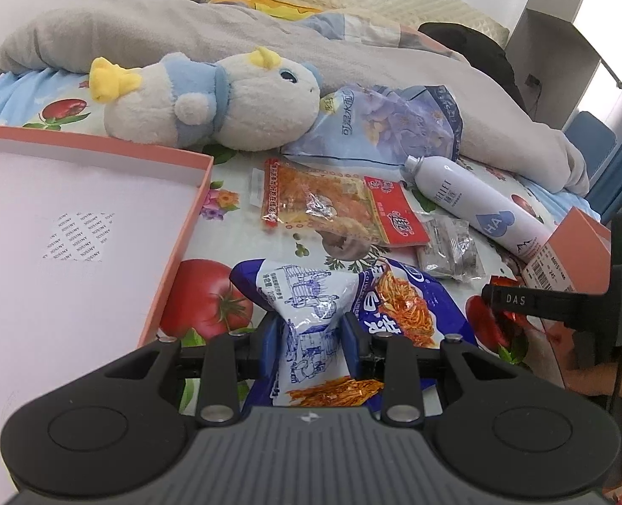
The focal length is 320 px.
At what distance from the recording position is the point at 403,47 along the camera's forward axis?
0.771 m

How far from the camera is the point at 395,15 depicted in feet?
4.559

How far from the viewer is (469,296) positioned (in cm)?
28.3

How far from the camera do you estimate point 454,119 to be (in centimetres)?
37.5

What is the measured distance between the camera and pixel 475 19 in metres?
1.351

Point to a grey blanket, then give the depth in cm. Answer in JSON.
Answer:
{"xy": [228, 36], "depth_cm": 42.0}

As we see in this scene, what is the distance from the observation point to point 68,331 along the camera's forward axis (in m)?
0.144

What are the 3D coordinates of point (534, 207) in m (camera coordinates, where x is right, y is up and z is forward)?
(0.456, 0.088, 0.521)

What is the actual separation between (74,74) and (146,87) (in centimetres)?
36.3

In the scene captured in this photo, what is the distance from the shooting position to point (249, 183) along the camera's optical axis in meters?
0.296

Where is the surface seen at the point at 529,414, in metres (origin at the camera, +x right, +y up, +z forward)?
(0.048, -0.036, 0.050)

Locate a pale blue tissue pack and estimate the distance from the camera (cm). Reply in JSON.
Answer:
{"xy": [388, 125], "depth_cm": 37.3}

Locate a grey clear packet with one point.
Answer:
(451,247)

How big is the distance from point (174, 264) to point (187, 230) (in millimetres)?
31

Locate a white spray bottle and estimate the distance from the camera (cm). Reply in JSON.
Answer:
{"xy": [471, 208], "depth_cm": 35.0}

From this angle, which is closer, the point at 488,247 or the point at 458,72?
the point at 488,247

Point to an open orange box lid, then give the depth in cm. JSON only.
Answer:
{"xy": [177, 251], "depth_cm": 17.8}

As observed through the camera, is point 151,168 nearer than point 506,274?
Yes

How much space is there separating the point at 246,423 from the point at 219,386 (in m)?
0.016

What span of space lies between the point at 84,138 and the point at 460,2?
207.8cm

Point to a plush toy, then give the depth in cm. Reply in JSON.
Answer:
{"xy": [210, 103], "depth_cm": 24.7}

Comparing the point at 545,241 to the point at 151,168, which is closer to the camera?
the point at 151,168

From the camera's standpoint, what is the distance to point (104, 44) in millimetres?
341
